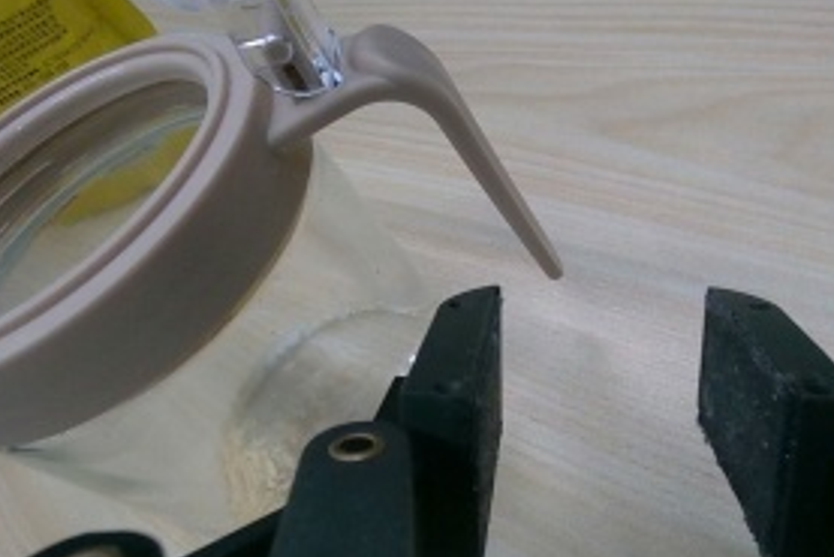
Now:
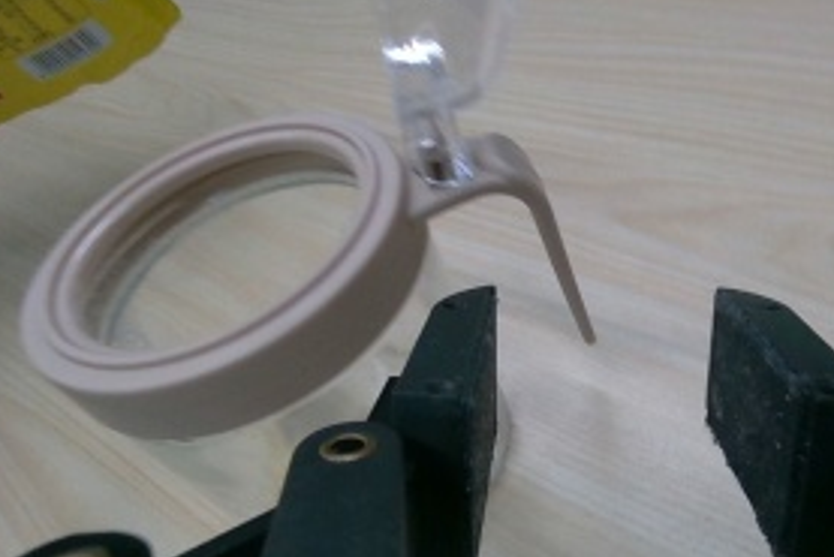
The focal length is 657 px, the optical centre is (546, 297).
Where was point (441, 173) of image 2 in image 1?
[300, 80]
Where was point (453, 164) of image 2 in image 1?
[312, 66]
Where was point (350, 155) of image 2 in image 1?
[204, 74]
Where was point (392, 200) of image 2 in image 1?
[241, 121]
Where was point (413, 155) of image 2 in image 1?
[261, 60]
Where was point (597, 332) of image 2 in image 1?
[578, 264]
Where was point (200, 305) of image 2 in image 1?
hidden
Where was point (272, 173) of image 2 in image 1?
[146, 113]
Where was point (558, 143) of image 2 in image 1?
[533, 52]
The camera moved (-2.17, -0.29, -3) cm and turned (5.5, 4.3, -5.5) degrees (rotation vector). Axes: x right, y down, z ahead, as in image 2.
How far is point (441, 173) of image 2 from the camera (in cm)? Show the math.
Match in image 1: (300, 80)
Lens distortion: small
With the camera's turn undone = (300, 80) rotated by (-5.5, -4.3, 5.5) degrees = (269, 118)
Shift in x = 269 − 441 = -172 px
Pixels from centre = 269 − 546 = -277 px
Depth = (focal length × move right − pixels from centre × move ahead) / shift = (657 × (-2.17) − (-277) × (-3)) / (-172) = (-1425.69 − 831) / (-172) = -2256.69 / (-172) = 13.1 cm
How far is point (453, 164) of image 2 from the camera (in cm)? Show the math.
Match in image 1: (312, 66)
Lens distortion: small
With the camera's turn undone = (312, 66) rotated by (-5.5, -4.3, 5.5) degrees = (284, 106)
Shift in x = 284 − 453 = -169 px
Pixels from centre = 284 − 546 = -262 px
Depth = (focal length × move right − pixels from centre × move ahead) / shift = (657 × (-2.17) − (-262) × (-3)) / (-169) = (-1425.69 − 786) / (-169) = -2211.69 / (-169) = 13.1 cm
